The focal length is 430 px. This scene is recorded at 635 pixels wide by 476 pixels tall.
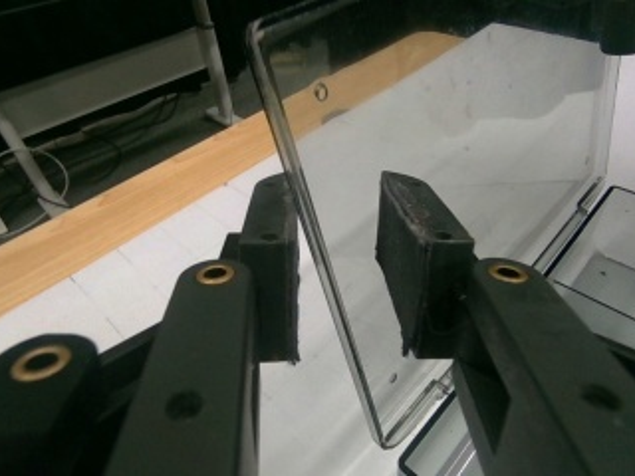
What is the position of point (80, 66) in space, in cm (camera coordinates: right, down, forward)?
(-76.7, -55.5, 138.3)

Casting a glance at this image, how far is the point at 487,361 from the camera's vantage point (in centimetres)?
7.3

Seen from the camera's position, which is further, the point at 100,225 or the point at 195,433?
the point at 100,225

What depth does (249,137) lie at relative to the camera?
0.409 metres

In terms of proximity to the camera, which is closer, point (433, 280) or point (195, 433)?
point (195, 433)

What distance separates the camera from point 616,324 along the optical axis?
0.686 ft

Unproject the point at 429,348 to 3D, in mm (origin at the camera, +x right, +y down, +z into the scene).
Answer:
(22, 22, 85)

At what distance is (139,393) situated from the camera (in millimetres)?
50

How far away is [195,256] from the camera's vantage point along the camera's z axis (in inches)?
10.61

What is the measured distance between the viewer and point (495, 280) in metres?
0.072

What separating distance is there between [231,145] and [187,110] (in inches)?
65.67

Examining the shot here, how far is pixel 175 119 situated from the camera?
6.123 ft

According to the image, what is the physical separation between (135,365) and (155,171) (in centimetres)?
33.6

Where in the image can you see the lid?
(449, 127)

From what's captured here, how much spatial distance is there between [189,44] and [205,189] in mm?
1495

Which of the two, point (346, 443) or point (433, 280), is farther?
point (346, 443)

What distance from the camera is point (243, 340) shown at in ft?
0.195

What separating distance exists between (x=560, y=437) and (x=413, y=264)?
41 mm
